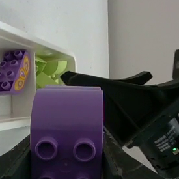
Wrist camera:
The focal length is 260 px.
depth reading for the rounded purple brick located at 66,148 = 0.111 metres
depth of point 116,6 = 0.876 metres
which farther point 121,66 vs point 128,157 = point 121,66
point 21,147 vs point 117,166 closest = point 117,166
